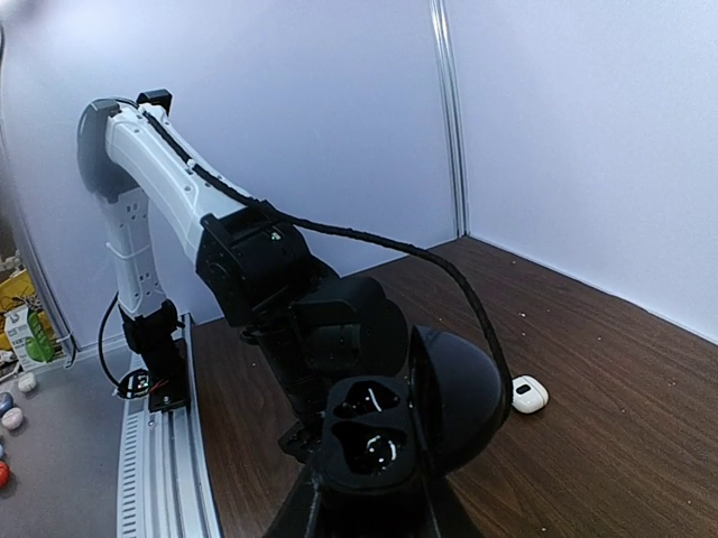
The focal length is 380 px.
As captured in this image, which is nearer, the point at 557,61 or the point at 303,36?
the point at 557,61

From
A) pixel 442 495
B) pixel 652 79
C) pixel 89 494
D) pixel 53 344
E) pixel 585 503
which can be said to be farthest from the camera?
pixel 53 344

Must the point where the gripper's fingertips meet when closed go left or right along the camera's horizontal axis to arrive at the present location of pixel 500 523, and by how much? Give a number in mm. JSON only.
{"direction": "right", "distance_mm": 127}

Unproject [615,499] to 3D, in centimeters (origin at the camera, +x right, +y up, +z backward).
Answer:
(24.8, -23.0, -27.0)

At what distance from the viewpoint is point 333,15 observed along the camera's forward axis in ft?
2.29

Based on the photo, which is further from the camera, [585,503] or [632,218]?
[632,218]

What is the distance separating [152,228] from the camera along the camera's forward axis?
68.9 cm

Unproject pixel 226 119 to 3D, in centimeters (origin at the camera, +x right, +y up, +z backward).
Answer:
(-27.4, 29.3, -68.3)

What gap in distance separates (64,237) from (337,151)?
61.2cm

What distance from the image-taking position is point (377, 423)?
7.7cm

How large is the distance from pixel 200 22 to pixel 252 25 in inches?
4.26

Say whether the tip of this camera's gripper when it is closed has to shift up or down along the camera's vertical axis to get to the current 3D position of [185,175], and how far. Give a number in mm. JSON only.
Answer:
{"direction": "up", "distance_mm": 130}

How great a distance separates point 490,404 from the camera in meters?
0.07

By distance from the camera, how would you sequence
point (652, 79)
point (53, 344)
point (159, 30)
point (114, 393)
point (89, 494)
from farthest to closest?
point (53, 344) > point (159, 30) > point (114, 393) > point (652, 79) > point (89, 494)

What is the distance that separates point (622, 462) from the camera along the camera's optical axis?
30.5cm

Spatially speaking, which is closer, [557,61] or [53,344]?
[557,61]

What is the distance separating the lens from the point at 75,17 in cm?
47.0

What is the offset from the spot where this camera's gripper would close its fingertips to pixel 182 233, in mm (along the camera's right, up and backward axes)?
(-153, 82, -199)

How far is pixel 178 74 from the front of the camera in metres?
0.61

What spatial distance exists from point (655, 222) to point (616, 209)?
0.08m

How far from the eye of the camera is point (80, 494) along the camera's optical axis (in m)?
0.33

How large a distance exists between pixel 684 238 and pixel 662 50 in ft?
0.97

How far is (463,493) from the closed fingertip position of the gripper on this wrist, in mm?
307

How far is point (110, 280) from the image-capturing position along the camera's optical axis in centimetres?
66.7

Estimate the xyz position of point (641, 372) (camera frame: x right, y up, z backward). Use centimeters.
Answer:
(38.1, -14.6, -41.4)

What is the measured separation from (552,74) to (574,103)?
7.5cm

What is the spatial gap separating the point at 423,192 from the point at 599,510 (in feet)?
2.62
